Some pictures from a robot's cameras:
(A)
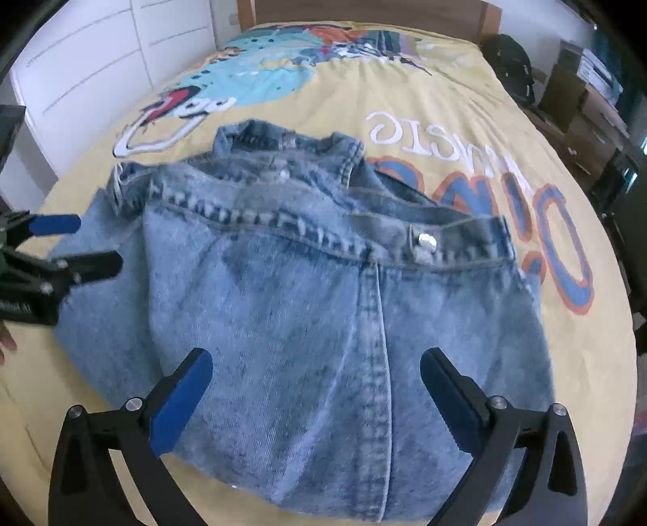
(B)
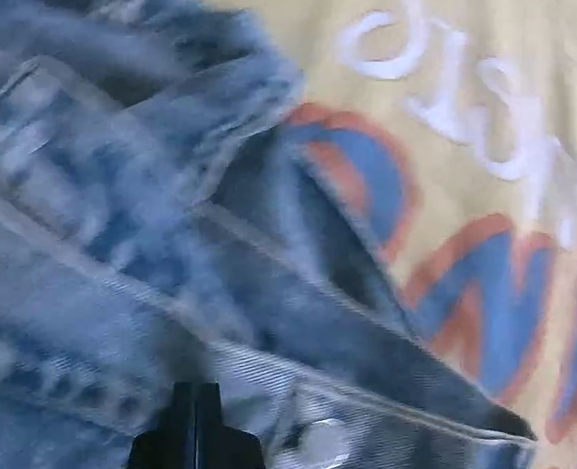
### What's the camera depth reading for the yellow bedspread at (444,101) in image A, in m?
Approximately 0.398 m.

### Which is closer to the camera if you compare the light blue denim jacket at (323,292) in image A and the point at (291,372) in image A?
It's the point at (291,372) in image A.

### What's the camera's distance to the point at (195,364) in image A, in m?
Somewhere near 0.093 m.

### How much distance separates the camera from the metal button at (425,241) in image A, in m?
0.187 m or so.

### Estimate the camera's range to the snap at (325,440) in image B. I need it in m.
About 0.122 m.

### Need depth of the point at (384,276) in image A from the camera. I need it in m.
Its depth is about 0.181 m.

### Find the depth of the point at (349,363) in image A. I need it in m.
Roughly 0.144 m from the viewpoint.

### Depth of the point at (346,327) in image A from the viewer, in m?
Approximately 0.159 m.

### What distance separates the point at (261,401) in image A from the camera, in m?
Somewhere near 0.133 m.

